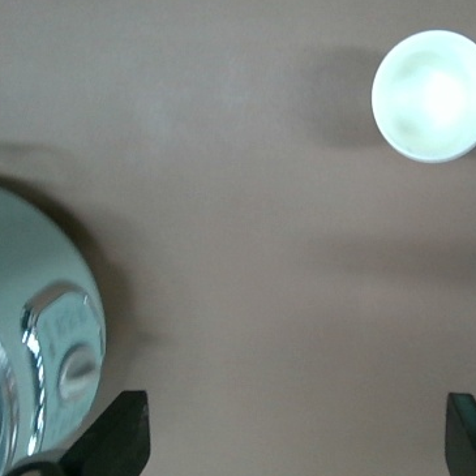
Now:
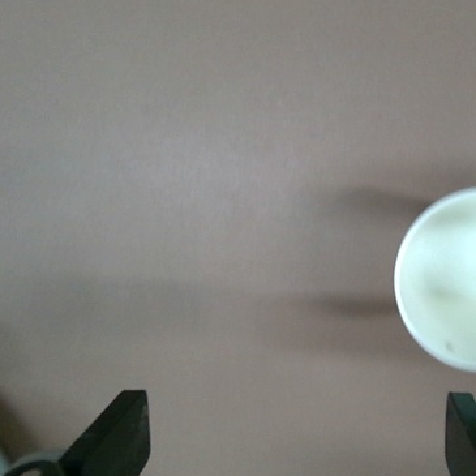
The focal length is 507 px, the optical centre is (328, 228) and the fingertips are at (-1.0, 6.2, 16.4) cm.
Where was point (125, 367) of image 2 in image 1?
[168, 186]
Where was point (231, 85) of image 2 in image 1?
out of view
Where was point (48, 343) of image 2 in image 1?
[107, 168]
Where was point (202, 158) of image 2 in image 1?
[227, 21]
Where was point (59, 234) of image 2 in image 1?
[112, 81]
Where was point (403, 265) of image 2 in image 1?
[378, 95]
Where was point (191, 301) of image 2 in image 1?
[219, 135]
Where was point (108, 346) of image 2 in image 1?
[155, 170]
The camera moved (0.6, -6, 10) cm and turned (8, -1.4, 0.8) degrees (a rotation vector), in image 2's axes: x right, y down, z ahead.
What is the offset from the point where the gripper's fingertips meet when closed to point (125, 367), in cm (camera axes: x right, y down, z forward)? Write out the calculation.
In image 1: (168, 186)
Lens distortion: small
Corrected for the turn = (168, 186) rotated by (-8, 1.4, -0.8) degrees = (182, 259)
Shift in y = 259 - 367 = -108 px
Pixels from centre = 259 - 228 = 31 px
Depth = (focal length · move down - pixels from centre · move ahead) / shift = (507 · (-6) - 31 · 10) / (-108) = (-3042 - 310) / (-108) = -3352 / (-108) = 31.0 cm
Right of the camera = (x - centre x) · depth / focal length = (125 - 328) · 31.0 / 507 = -12.4 cm
Down from the camera = (y - centre y) · depth / focal length = (367 - 228) · 31.0 / 507 = 8.5 cm
Offset = (right, down, depth) - fingertips = (-12.4, 8.5, 31.0) - (-1.0, 6.2, 16.4) = (-11.4, 2.3, 14.6) cm
Between the fingers? no
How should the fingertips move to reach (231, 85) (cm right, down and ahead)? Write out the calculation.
In image 1: out of view, so can't triangulate
Depth ≈ 29.6 cm
Right of the camera = (x - centre x) · depth / focal length = (231 - 328) · 29.6 / 507 = -5.7 cm
Down from the camera = (y - centre y) · depth / focal length = (85 - 228) · 29.6 / 507 = -8.3 cm
Offset = (right, down, depth) - fingertips = (-5.7, -8.3, 29.6) - (-1.0, 6.2, 16.4) = (-4.7, -14.5, 13.2) cm
Between the fingers? no
